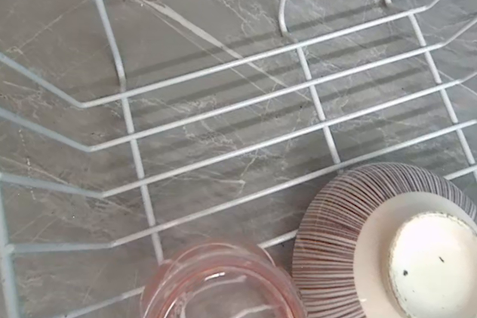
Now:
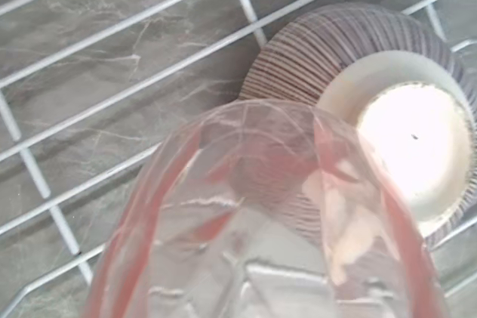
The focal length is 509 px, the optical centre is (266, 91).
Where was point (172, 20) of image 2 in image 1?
[272, 158]
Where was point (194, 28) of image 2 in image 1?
[288, 166]
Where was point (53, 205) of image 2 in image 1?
hidden
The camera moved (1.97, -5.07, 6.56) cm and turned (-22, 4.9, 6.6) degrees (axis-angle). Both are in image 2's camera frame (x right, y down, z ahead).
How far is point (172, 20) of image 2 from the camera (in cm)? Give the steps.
In image 1: (272, 158)
Lens distortion: small, but non-square pixels can throw off triangulation
Depth ≈ 24.5 cm
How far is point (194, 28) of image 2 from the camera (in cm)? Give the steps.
In image 1: (288, 166)
Lens distortion: small, but non-square pixels can throw off triangulation
Depth ≈ 24.7 cm
